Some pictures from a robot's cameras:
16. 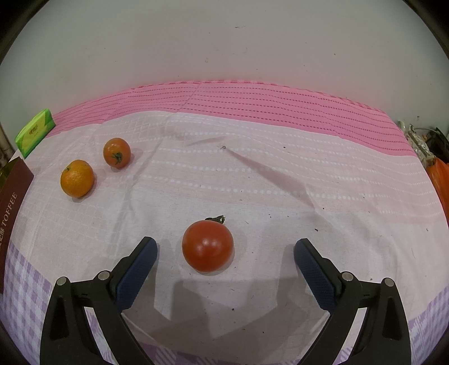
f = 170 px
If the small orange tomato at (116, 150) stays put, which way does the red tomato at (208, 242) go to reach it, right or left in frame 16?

left

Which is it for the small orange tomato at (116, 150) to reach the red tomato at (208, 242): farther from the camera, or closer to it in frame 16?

closer

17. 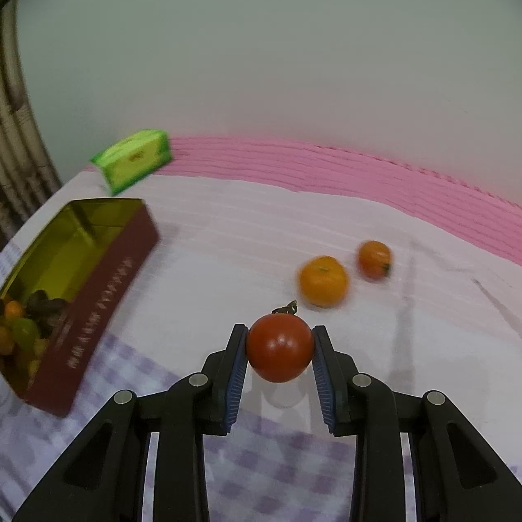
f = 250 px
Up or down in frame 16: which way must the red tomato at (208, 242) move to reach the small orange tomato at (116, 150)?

up

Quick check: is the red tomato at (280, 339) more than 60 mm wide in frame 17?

no

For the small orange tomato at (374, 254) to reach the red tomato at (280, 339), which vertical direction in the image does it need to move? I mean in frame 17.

down

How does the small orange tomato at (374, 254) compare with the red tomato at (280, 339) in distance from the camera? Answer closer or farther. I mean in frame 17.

farther

